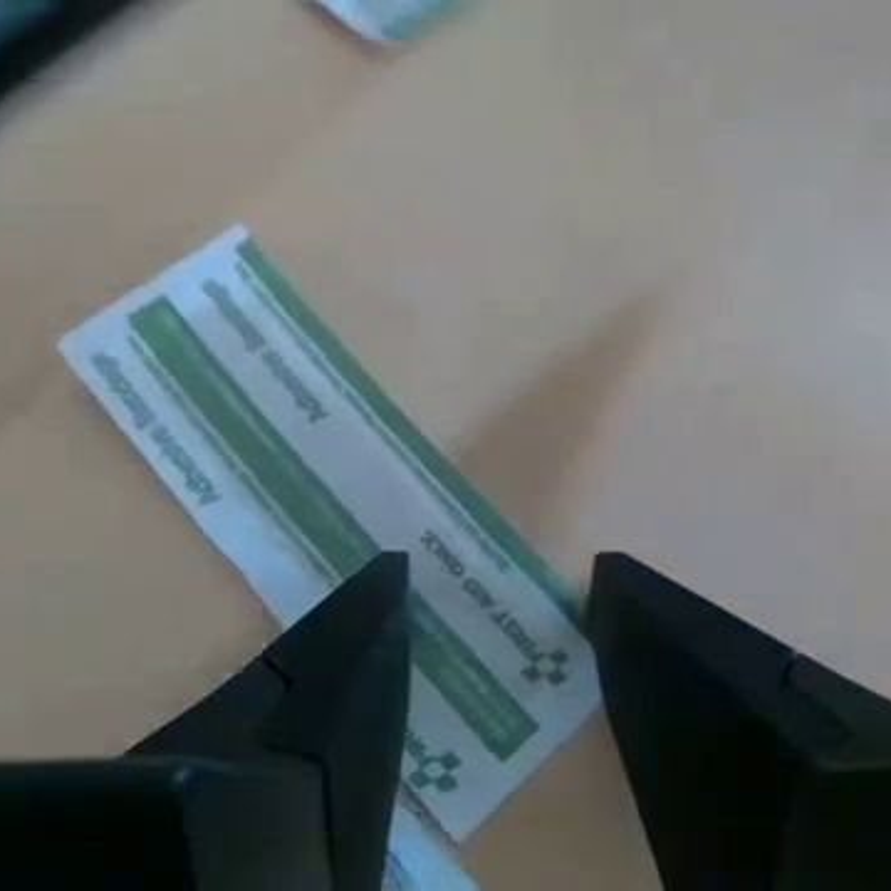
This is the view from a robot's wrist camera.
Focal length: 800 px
Operator: Sideways move to line up with the green strip @ [327, 506], please. Measure in m.
Robot: 0.024 to the left
Operator: What distance separates the green strip @ [327, 506] from the camera, in m? Just the number.
Robot: 0.101
